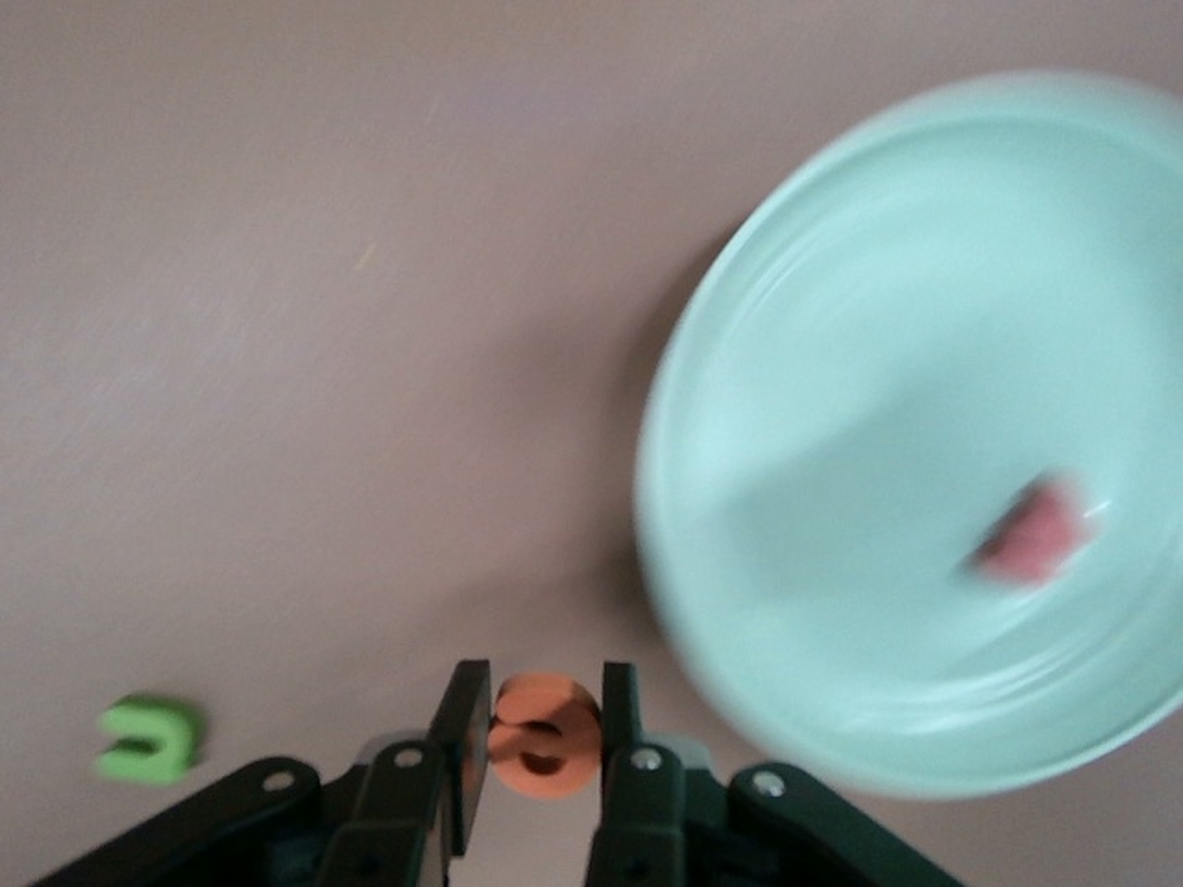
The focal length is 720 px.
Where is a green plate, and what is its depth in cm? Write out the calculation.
Location: (869, 333)
Endpoints: (909, 102), (909, 797)
Apparent size = 797 - 102 = 695 px
True size ~ 20.8 cm
Distance = focal length * true size / apparent size = 720 * 20.8 / 695 = 21.5 cm
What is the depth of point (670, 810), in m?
0.105
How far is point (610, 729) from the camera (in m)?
0.129
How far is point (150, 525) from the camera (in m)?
0.209
